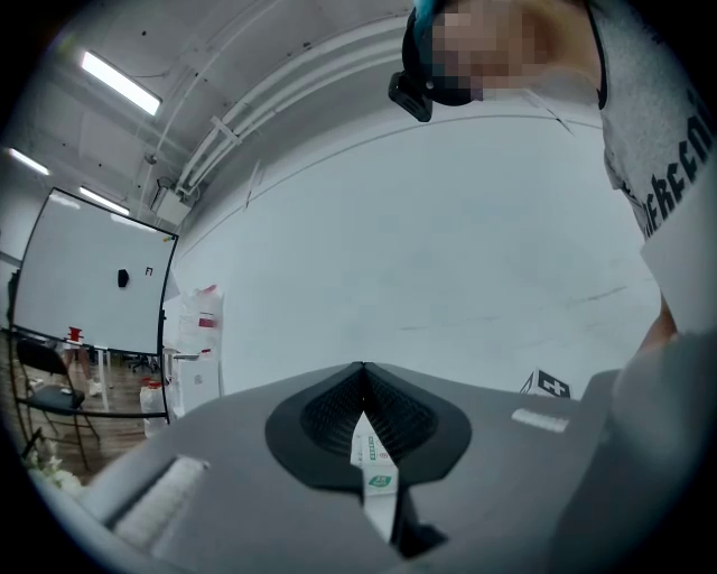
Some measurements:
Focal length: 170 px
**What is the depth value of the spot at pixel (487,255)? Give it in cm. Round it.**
~49 cm

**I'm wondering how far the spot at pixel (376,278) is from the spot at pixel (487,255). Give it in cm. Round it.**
~41 cm

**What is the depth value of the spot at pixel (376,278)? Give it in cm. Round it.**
~63 cm

